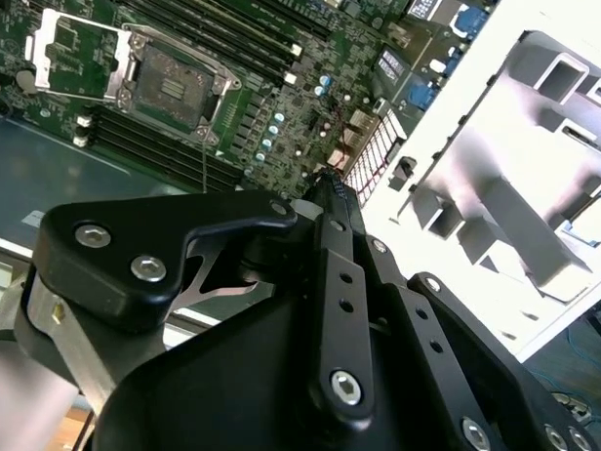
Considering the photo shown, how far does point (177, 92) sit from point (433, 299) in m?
0.296

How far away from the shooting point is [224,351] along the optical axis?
70 mm

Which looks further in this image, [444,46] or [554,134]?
[554,134]

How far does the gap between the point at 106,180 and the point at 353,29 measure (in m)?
0.247

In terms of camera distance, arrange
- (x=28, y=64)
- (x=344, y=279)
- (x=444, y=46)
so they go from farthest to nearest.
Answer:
(x=28, y=64) → (x=444, y=46) → (x=344, y=279)

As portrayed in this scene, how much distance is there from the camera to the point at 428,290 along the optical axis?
115mm

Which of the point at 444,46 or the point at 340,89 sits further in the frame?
the point at 340,89

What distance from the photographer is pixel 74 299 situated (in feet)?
0.239

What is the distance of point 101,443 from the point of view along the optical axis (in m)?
0.052

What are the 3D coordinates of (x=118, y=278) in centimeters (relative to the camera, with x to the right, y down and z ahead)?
(-3.3, 1.0, 7.0)

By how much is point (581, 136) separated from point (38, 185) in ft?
1.487

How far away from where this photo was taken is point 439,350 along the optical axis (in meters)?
0.087

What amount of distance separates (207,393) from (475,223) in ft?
1.299

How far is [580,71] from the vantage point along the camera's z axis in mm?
286

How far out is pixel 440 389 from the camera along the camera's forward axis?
0.074 m

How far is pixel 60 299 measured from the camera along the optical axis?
74mm

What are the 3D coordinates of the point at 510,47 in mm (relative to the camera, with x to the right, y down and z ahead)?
(93, -79, 167)

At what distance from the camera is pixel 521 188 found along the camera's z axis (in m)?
0.380

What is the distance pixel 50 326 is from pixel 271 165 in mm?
297

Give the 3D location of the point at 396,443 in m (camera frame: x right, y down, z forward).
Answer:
(0.017, 0.039, 0.068)

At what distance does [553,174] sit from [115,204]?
16.03 inches

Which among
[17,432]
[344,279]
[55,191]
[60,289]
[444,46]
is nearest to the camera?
[60,289]
